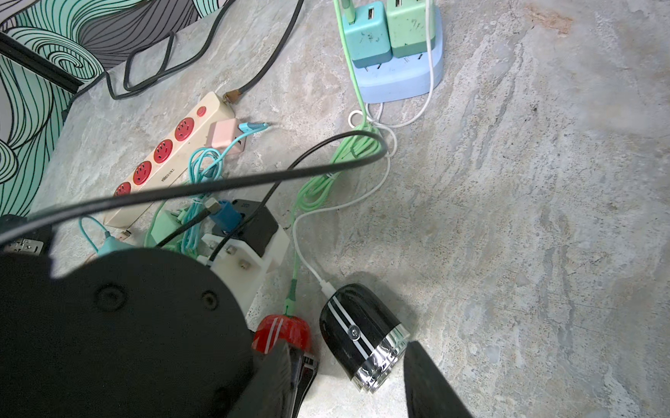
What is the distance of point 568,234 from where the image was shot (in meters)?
0.196

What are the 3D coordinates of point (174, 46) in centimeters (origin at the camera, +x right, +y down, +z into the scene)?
(-34.1, -32.3, 55.8)

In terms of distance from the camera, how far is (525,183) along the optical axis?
0.718 ft

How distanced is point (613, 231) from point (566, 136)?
8.2cm

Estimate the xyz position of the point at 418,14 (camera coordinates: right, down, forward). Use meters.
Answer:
(0.075, -0.162, 0.228)

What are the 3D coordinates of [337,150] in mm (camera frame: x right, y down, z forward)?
(4, -64, 302)

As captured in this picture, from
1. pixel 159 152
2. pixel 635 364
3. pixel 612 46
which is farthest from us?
pixel 159 152

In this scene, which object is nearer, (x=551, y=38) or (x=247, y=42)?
(x=551, y=38)

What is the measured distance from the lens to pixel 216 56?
18.74 inches

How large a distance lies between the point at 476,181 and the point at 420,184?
49 millimetres

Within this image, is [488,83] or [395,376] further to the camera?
[488,83]

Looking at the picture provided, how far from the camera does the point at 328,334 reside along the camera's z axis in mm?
214

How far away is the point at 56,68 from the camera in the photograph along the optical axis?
2.269ft

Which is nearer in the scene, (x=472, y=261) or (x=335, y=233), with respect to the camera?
(x=472, y=261)

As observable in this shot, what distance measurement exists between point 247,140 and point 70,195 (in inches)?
17.19

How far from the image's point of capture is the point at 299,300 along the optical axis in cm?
26.4

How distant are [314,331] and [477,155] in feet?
0.724

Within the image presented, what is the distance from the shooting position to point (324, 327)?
219 millimetres

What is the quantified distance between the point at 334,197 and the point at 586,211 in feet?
0.713

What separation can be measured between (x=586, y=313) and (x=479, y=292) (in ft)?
0.223

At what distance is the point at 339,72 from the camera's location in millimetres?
343

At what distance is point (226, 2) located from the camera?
557mm

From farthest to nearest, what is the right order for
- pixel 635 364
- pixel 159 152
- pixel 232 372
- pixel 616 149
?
pixel 159 152
pixel 616 149
pixel 635 364
pixel 232 372
